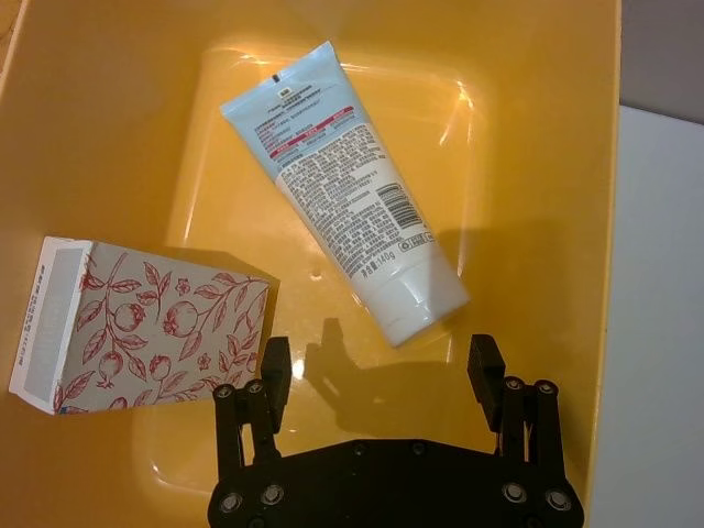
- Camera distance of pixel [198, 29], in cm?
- 24.7 centimetres
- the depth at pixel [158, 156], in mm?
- 238 millimetres
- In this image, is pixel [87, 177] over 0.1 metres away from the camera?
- Yes
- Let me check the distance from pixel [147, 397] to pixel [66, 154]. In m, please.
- 0.106 metres
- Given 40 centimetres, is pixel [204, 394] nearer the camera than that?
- Yes
